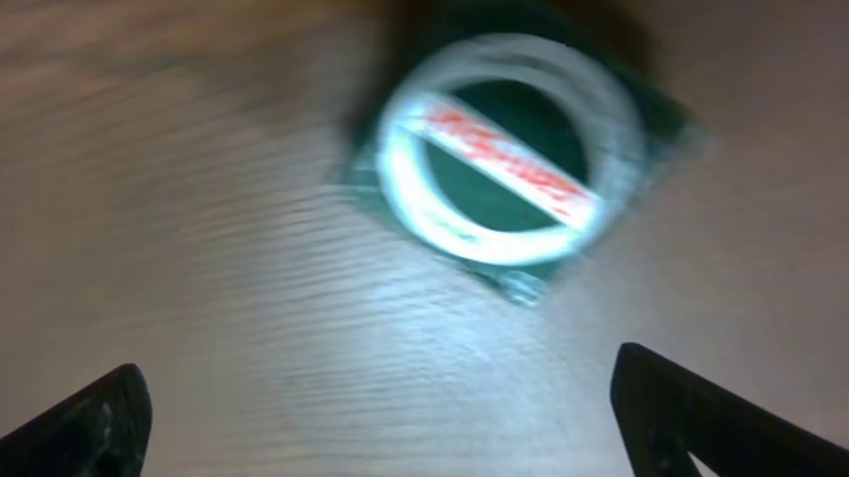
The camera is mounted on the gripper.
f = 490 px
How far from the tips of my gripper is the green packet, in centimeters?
6.6 centimetres
